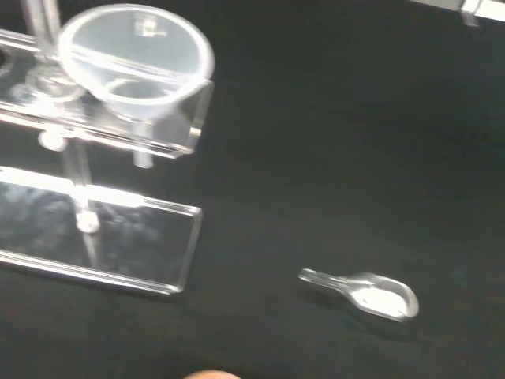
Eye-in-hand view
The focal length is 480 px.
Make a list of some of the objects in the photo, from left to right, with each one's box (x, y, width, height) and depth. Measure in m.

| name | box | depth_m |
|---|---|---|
| clear acrylic stand | [0, 0, 213, 295] | 0.462 |
| clear plastic funnel | [59, 4, 155, 117] | 0.337 |
| clear plastic scoop | [299, 268, 120, 53] | 0.461 |

